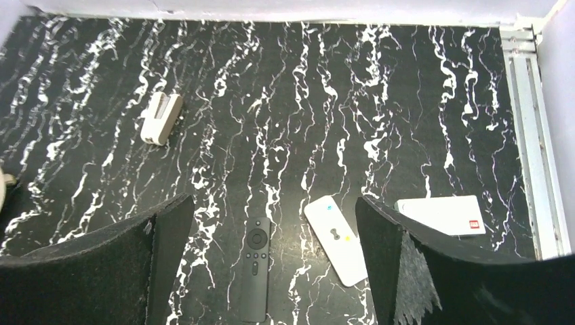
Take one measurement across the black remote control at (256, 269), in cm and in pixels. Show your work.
True size: about 3.9 cm
Opposite edges: (243, 269), (268, 270)
Size in the image = sqrt((268 - 243)^2 + (270 - 269)^2) = 25 px
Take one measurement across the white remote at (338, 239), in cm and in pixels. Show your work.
True size: about 13.1 cm
Opposite edges: (317, 199), (360, 280)
Size in the image = sqrt((360 - 317)^2 + (280 - 199)^2) = 92 px
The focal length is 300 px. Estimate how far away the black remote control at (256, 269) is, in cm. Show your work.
Distance = focal length * true size / size in the image = 300 * 3.9 / 25 = 46.8 cm
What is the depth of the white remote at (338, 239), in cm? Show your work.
Distance = focal length * true size / size in the image = 300 * 13.1 / 92 = 42.7 cm
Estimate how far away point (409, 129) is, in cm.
51.2
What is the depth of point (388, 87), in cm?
54.8
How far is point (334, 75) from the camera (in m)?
0.57
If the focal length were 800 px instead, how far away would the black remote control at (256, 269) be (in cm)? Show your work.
Distance = focal length * true size / size in the image = 800 * 3.9 / 25 = 124.8 cm
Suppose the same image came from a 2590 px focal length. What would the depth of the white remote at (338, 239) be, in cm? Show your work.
Distance = focal length * true size / size in the image = 2590 * 13.1 / 92 = 368.8 cm
